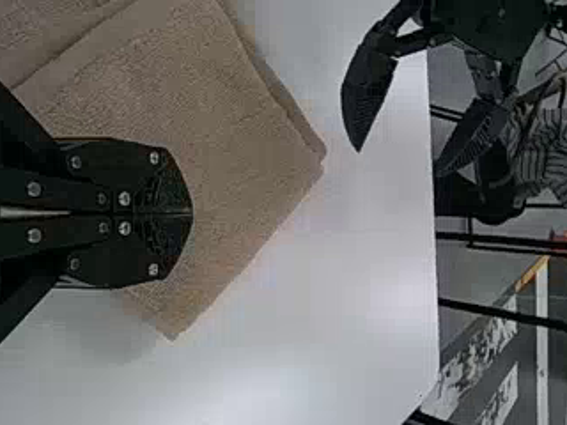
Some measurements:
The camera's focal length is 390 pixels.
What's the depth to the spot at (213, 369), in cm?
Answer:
about 31.4 cm
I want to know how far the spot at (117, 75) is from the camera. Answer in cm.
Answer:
about 23.6 cm
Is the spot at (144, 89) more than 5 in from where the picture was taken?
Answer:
yes
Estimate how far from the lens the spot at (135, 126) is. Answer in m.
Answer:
about 0.243 m
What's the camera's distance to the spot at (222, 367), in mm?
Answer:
about 320 mm
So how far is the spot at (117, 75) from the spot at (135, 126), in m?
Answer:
about 0.031 m
